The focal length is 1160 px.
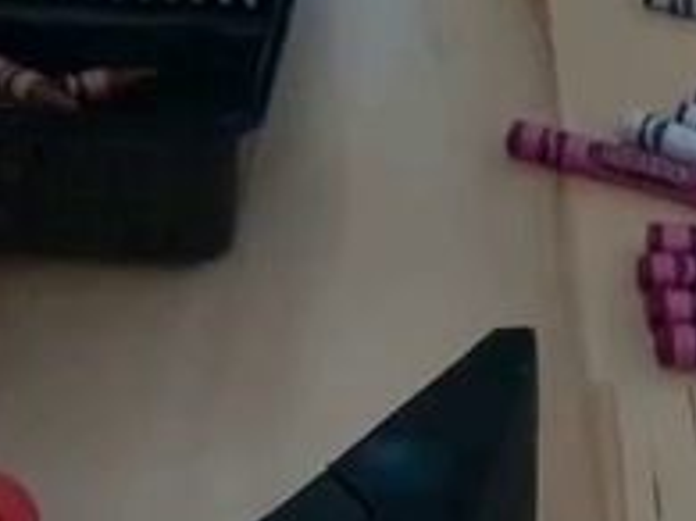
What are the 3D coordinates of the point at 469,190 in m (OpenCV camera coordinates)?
(0.030, -0.017, 0.276)

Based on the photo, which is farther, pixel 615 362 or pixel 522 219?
pixel 522 219

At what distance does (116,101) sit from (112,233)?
5.4 cm

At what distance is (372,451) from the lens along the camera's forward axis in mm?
81

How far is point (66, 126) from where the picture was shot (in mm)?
228

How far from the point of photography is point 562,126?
290mm

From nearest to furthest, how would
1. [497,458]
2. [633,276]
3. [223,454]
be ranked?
[497,458] → [223,454] → [633,276]

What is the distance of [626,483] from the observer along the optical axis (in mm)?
222

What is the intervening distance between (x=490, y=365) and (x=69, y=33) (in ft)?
0.798

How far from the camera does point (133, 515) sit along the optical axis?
225 mm

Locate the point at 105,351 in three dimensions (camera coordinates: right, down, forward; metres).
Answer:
(-0.047, 0.018, 0.250)

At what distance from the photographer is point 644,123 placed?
28.0 cm

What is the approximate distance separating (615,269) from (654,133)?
42 millimetres

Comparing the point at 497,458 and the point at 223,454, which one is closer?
the point at 497,458

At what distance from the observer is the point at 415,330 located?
249mm

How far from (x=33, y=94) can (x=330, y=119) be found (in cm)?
6.8

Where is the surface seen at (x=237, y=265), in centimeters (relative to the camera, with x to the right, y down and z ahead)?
(-2.3, 0.1, 26.4)

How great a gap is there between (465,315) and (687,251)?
0.169 ft

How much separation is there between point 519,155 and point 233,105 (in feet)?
0.237

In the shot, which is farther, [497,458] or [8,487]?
[8,487]

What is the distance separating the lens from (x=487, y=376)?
0.093m

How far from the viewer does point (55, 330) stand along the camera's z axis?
0.254m

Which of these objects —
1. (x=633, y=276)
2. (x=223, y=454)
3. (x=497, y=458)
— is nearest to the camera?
(x=497, y=458)
